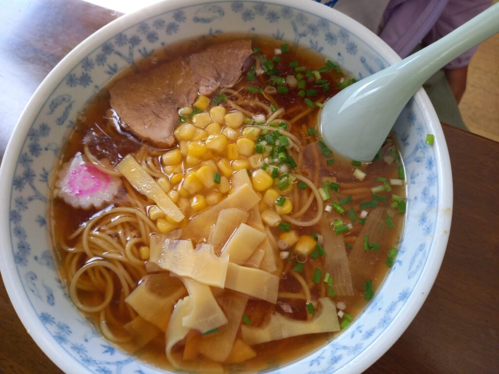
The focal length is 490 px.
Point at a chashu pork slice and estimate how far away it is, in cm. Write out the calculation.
Position in the image: (175, 88)
Endpoints: (121, 120), (250, 45)
Size in the image = √((250 − 121)² + (120 − 45)²) = 149 px
True size ≈ 7.9 cm
Distance from the camera = focal length × true size / size in the image = 490 × 7.9 / 149 = 26.0 cm
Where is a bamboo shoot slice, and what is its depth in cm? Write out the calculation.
Position in the image: (293, 325)
Endpoints: (243, 337), (336, 315)
Size in the image = √((336 − 243)² + (337 − 315)²) = 96 px
True size ≈ 4.4 cm
Distance from the camera = focal length × true size / size in the image = 490 × 4.4 / 96 = 22.5 cm
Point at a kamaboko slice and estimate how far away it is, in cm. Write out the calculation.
Position in the image: (85, 183)
Endpoints: (57, 176), (116, 192)
Size in the image = √((116 − 57)² + (192 − 176)²) = 61 px
True size ≈ 3.0 cm
Distance from the camera = focal length × true size / size in the image = 490 × 3.0 / 61 = 24.1 cm
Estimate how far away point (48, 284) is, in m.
0.219
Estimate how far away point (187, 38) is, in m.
0.255
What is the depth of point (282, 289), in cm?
23.4
